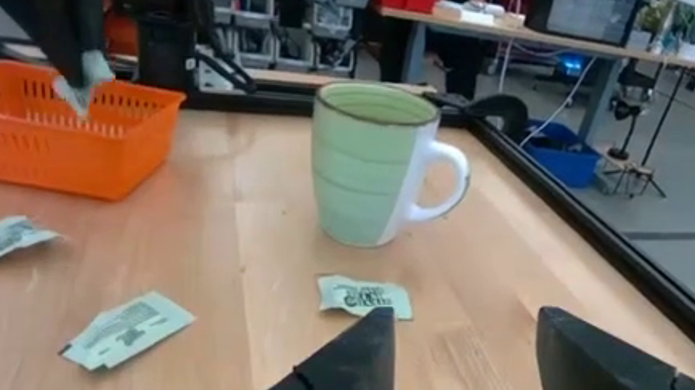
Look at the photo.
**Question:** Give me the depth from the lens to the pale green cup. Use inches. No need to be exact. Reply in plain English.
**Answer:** The depth is 13 in.

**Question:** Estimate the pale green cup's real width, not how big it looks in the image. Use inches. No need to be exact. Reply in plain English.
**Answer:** That'd be about 4 in.

